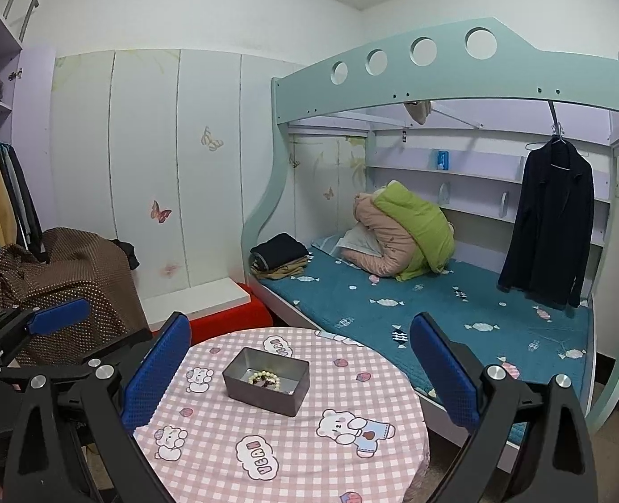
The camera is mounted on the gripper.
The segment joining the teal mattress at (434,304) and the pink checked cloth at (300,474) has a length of 1.16 m.
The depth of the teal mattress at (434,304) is 1.29 m.
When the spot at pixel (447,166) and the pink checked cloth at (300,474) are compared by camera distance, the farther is the spot at pixel (447,166).
